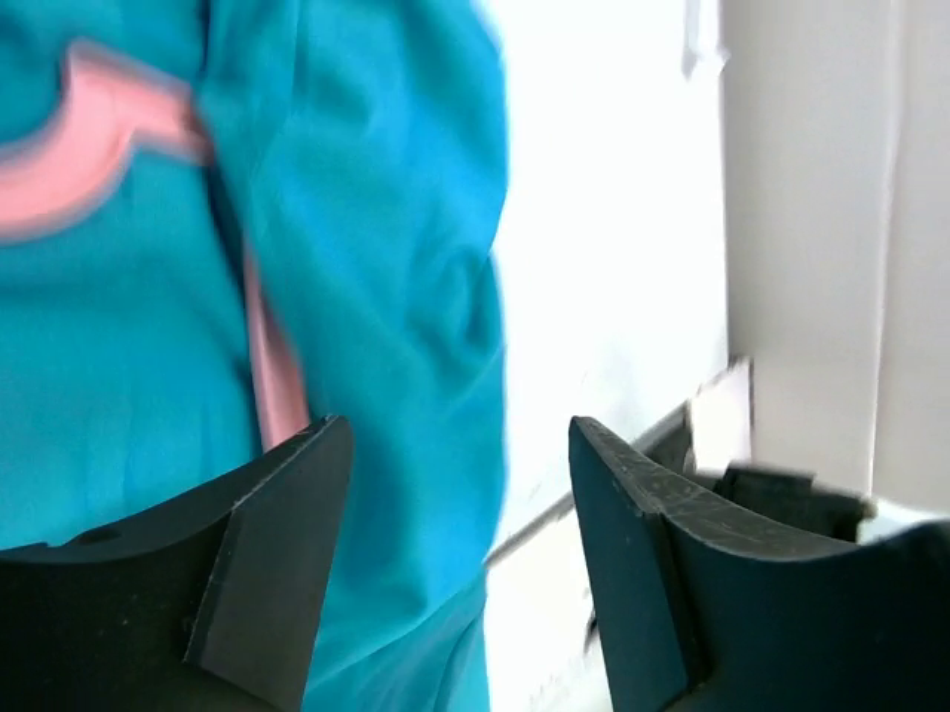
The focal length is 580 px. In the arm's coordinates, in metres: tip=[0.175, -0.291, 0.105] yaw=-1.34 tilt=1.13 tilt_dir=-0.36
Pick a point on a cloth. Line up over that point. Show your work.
Cloth: pixel (354, 111)
Going straight down, the gripper lands at: (282, 405)
Offset right in the image: about 0.024 m
Offset up in the image: about 0.105 m
Image right, in the arm's axes = (cos(yaw), sin(yaw)) = (cos(-1.34), sin(-1.34)) = (0.229, -0.973)
Image up, in the arm's axes = (-sin(yaw), cos(yaw)) = (0.973, 0.229)
Move = offset right * image right + offset up * image up = 0.024 * (0.229, -0.973) + 0.105 * (0.973, 0.229) = (0.108, 0.001) m
Goal = tip + move = (0.175, -0.291) + (0.108, 0.001) = (0.283, -0.290) m
Length of the move = sqrt(0.108^2 + 0.001^2) = 0.108 m
Lined up before moving (within 0.02 m)? 0.108 >= 0.02, so no
